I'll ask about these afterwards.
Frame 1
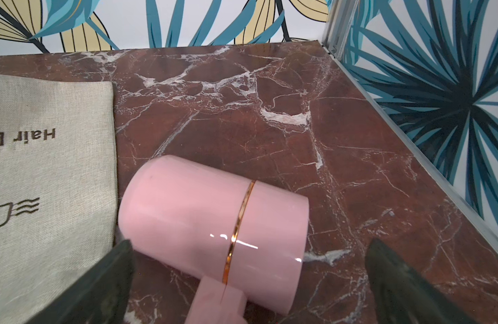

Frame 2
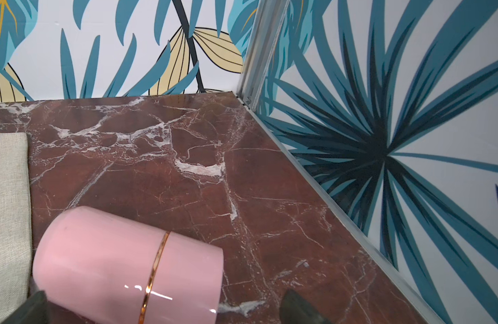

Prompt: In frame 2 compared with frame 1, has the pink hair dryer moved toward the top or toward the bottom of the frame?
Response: toward the bottom

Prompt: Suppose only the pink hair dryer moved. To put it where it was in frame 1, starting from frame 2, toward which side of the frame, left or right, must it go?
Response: right

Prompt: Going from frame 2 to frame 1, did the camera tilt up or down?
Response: down

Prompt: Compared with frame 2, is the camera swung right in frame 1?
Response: no

